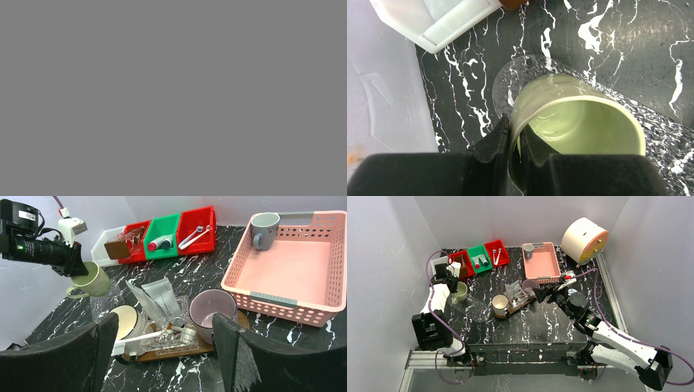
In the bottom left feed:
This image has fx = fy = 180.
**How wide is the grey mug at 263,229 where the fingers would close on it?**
roughly 6.4 centimetres

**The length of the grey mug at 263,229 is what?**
roughly 10.2 centimetres

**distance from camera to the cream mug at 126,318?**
roughly 36.8 centimetres

